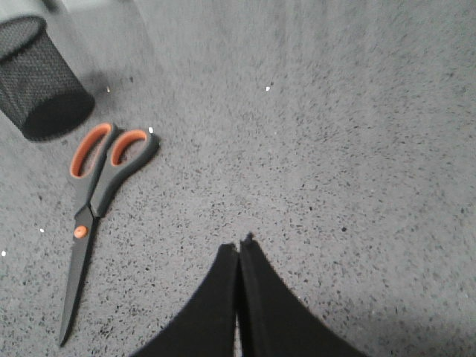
**Question:** Whether the scissors at (x=97, y=185) is to the gripper's right. Answer yes or no.
**Answer:** No

**Question:** Tell me how much farther the gripper must advance to line up with the scissors at (x=97, y=185). Report lengths in centimetres. Answer in a sentence.
**Answer:** Measured along the approach axis, the fingertips are short of the scissors at (x=97, y=185) by 18.9 centimetres.

